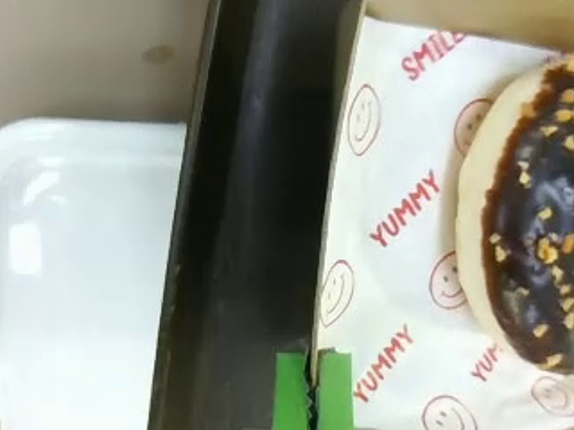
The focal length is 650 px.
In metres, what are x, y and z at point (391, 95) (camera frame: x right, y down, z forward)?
(0.025, -0.028, 0.152)

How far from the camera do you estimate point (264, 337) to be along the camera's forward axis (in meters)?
0.177

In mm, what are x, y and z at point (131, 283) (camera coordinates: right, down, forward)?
(-93, 41, 380)

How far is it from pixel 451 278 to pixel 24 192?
0.264 meters

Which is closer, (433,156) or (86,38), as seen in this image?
(433,156)

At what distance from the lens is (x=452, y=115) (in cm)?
15.8

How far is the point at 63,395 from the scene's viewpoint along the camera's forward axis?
0.382 m

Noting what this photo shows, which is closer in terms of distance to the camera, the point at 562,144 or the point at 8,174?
the point at 562,144

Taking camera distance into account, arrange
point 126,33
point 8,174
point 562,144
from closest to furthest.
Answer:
1. point 562,144
2. point 8,174
3. point 126,33

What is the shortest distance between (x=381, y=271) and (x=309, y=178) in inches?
1.35

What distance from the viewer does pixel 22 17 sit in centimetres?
33.3

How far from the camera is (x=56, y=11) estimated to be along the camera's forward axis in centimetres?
33.9

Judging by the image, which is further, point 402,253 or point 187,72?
point 187,72

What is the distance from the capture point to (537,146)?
6.02 inches

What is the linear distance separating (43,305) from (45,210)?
0.058 metres

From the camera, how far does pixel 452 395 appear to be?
170 mm

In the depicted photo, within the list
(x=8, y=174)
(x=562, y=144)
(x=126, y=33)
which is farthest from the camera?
(x=126, y=33)

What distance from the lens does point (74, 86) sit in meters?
0.352

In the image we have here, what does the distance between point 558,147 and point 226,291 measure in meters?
0.094

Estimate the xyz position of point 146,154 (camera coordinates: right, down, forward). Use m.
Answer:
(-0.077, -0.033, 0.350)

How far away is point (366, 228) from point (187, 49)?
0.814 ft

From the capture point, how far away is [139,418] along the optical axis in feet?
1.317

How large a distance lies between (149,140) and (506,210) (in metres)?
0.235
